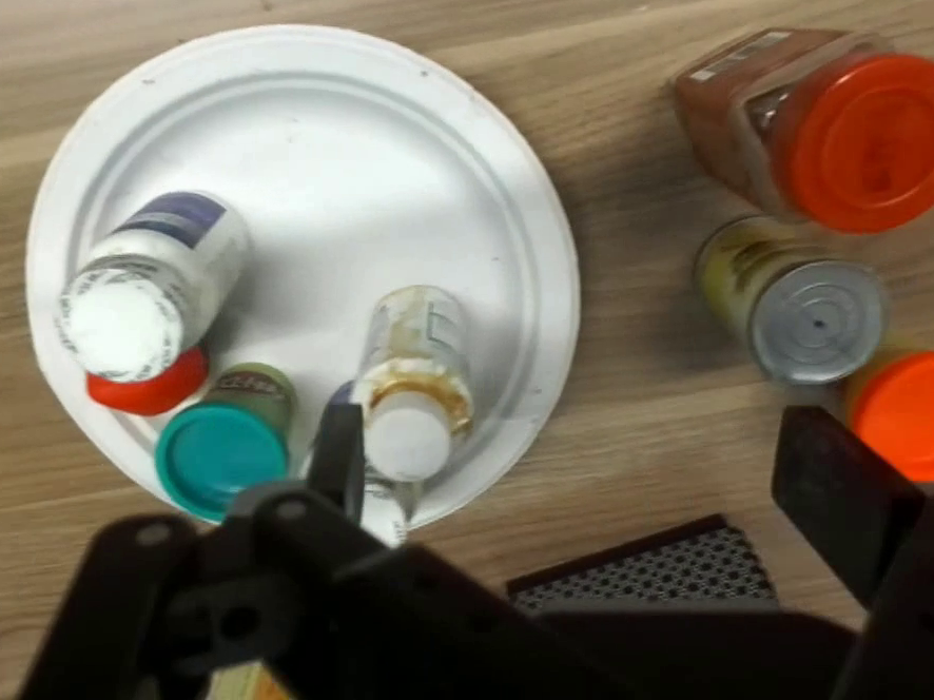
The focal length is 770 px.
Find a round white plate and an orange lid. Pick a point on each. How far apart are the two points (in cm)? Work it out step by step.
Round white plate: pixel (384, 179), depth ≈ 30.3 cm
Orange lid: pixel (871, 129), depth ≈ 19.0 cm
Gap in the image plane ≈ 12.6 cm
Depth gap = 30.3 - 19.0 = 11.3 cm
Straight-line distance = sqrt(gap in the image plane^2 + depth gap^2) = sqrt(12.6^2 + 11.3^2) = 16.9 cm
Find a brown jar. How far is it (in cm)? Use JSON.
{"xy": [824, 118], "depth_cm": 19.1}
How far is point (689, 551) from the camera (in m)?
0.341
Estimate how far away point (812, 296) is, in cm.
25.2
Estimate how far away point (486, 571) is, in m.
0.377
